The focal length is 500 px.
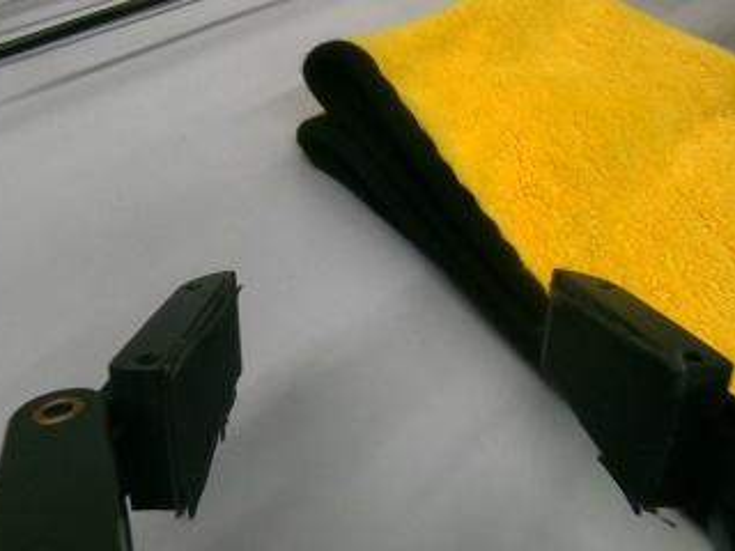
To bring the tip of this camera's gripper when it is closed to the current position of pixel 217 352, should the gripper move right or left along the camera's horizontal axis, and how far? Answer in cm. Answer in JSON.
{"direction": "left", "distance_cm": 2.9}

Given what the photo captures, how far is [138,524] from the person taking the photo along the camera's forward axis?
9.1 cm

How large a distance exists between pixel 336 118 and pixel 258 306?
0.07 m

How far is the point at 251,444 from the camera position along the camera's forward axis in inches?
4.62

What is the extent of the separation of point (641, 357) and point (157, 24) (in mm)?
208

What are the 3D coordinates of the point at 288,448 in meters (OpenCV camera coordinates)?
(-0.019, 0.041, 0.118)

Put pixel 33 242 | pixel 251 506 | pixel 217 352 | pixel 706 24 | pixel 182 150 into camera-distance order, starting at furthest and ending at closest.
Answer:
pixel 706 24 > pixel 182 150 > pixel 33 242 > pixel 251 506 > pixel 217 352

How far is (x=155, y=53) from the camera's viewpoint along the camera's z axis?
18.6 centimetres

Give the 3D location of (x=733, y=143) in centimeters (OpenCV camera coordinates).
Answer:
(12.6, -4.6, 17.7)

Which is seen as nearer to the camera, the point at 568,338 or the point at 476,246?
the point at 568,338

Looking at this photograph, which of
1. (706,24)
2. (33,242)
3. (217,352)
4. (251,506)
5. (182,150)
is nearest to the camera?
(217,352)

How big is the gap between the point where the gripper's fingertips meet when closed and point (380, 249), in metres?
0.04

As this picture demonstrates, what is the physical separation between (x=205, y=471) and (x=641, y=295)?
12.3 centimetres

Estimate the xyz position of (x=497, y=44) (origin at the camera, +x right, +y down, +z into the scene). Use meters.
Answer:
(0.047, -0.084, 0.182)

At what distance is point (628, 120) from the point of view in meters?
0.17

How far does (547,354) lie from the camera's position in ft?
0.32

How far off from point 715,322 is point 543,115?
0.08 m

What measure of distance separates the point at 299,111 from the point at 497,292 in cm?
9.7

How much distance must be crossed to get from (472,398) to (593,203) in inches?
2.85

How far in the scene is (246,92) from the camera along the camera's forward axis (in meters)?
0.18

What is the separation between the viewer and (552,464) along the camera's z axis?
0.12 m

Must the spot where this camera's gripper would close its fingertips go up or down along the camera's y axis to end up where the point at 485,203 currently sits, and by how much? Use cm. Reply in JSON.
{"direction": "up", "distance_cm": 2.8}

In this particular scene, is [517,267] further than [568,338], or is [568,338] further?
[517,267]

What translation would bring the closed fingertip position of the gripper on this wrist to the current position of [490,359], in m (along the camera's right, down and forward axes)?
(0.029, 0.016, 0.024)

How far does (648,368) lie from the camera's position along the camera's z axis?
0.242 feet

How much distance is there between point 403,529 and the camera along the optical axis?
0.11 m

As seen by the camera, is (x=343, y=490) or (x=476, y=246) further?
(x=476, y=246)
